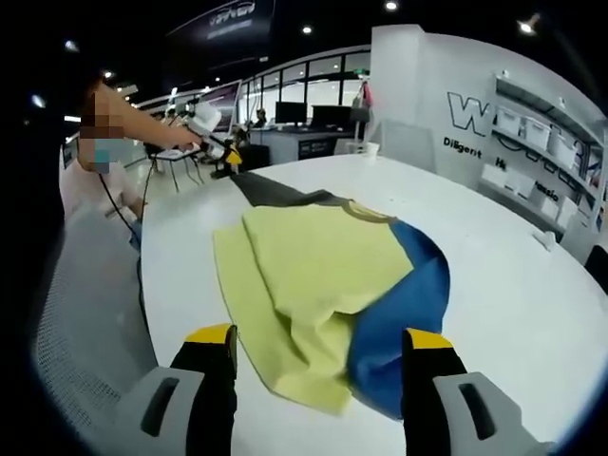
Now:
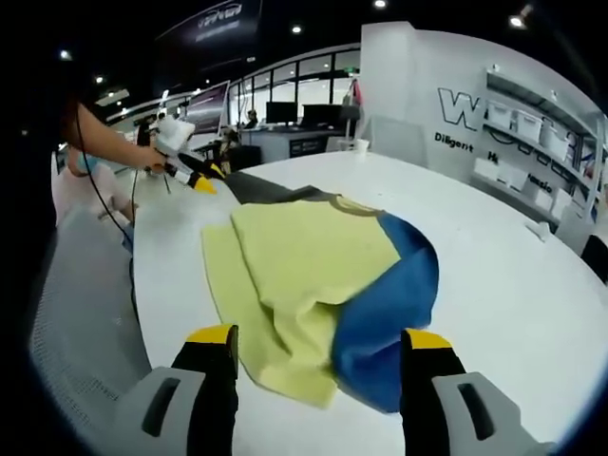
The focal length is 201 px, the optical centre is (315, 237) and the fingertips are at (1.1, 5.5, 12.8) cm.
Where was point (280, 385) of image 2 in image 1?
[295, 393]
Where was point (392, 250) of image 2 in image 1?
[405, 259]
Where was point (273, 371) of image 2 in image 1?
[288, 380]
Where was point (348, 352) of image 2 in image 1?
[364, 362]
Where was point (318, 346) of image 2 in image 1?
[335, 355]
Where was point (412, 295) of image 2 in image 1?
[425, 305]
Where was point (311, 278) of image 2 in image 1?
[324, 284]
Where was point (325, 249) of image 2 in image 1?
[339, 256]
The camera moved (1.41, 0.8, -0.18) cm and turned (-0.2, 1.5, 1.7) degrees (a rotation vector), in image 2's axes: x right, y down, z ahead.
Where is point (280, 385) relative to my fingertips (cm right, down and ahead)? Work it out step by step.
In image 1: (295, 393)
Lens distortion: too large to triangulate
Depth ~ 14.2 cm
Right of the camera ~ -3.2 cm
Down from the camera ~ 13.2 cm
From the fingertips = (right, down, depth) - fingertips = (-3.2, 13.2, 14.2) - (1.1, 5.5, 12.8) = (-4.3, 7.7, 1.4) cm
Between the fingers? no
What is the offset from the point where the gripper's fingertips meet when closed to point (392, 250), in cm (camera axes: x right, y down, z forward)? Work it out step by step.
In image 1: (405, 259)
Lens distortion: small
Corrected for the turn = (405, 259) rotated by (0.2, -1.5, -1.7) degrees = (399, 255)
Parallax in x = 399 - 392 = 7 px, too small to triangulate
Depth ~ 31.0 cm
Right of the camera ~ 12.5 cm
Down from the camera ~ 2.1 cm
From the fingertips = (right, down, depth) - fingertips = (12.5, 2.1, 31.0) - (1.1, 5.5, 12.8) = (11.4, -3.4, 18.2) cm
Between the fingers? no
